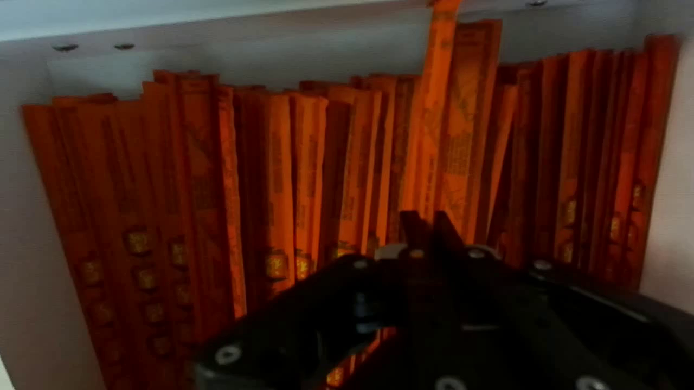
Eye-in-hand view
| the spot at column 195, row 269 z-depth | 22.6 centimetres |
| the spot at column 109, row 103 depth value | 21.4 centimetres |
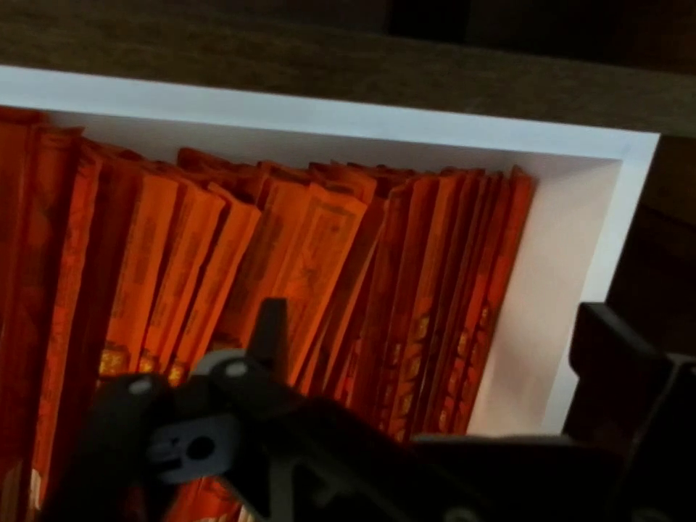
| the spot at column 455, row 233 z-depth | 26.8 centimetres |
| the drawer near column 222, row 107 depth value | 15.5 centimetres |
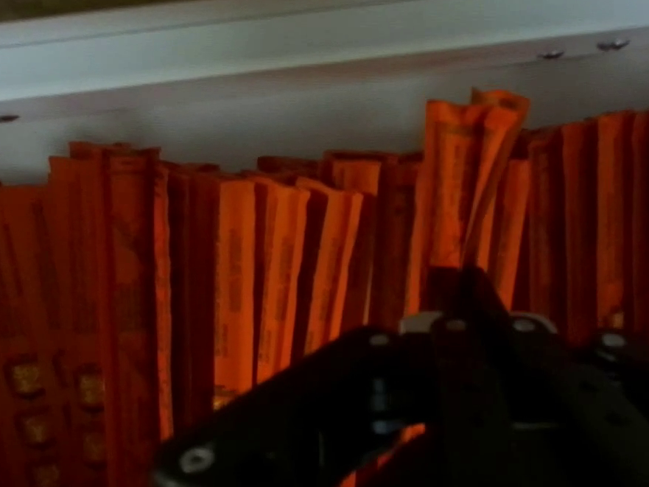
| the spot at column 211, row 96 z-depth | 20.3 centimetres |
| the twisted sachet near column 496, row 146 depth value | 14.4 centimetres |
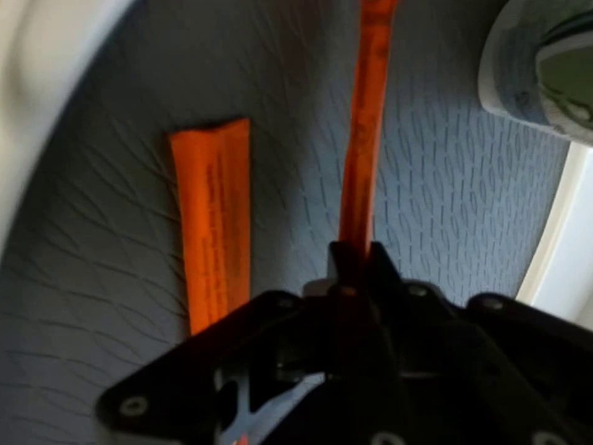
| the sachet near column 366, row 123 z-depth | 14.4 centimetres |
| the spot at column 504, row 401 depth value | 7.9 centimetres |
